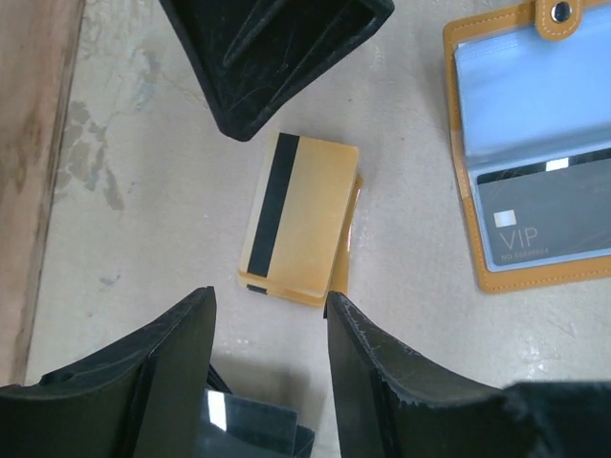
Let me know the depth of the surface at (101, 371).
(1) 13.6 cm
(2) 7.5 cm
(2) 7.5 cm
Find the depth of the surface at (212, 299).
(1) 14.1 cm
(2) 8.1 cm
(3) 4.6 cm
(1) 14.1 cm
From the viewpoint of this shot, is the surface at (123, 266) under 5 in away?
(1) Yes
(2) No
(2) No
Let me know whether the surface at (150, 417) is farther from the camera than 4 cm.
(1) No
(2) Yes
(2) Yes
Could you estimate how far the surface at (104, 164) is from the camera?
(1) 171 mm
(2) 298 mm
(2) 298 mm
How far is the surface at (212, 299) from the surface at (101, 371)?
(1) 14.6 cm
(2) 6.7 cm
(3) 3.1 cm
(2) 6.7 cm
